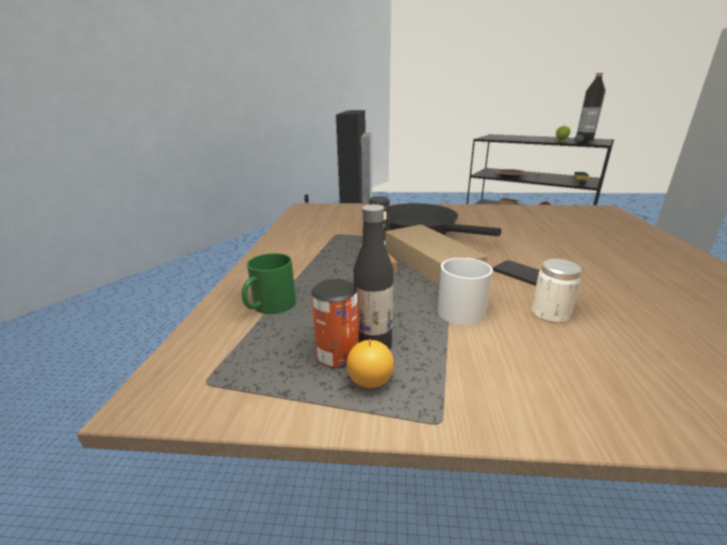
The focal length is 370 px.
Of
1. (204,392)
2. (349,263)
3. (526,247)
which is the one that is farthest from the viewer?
(526,247)

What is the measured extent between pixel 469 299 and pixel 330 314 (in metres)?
0.257

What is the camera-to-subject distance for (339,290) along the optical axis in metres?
0.527

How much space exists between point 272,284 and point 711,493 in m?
1.658

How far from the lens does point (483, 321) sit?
2.210 ft

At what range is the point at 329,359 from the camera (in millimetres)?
550

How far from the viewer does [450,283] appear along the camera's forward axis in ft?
2.097

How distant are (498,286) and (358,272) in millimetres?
393

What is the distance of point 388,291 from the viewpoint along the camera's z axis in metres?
0.545

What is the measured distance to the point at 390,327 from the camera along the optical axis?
0.579m

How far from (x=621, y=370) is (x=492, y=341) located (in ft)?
0.596

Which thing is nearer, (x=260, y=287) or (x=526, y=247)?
(x=260, y=287)

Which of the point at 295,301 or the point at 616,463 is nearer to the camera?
the point at 616,463

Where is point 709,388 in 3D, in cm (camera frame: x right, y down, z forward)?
(47.8, 16.0, 51.5)

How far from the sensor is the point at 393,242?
0.925 metres

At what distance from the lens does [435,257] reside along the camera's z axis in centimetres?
79.6

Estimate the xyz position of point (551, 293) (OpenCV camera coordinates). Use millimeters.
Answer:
(324, 37, 641)
